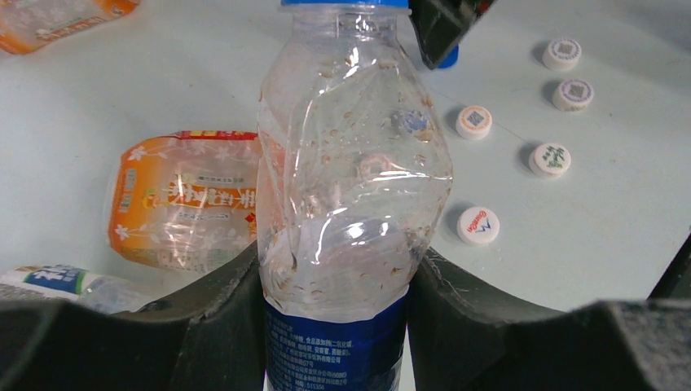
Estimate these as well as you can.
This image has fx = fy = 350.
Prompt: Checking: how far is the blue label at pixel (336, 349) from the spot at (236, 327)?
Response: 2.7 cm.

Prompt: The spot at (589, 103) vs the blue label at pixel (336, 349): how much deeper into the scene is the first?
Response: 21.8 cm.

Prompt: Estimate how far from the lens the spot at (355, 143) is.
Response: 8.6 cm.

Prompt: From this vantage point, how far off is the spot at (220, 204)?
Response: 28.4 cm.

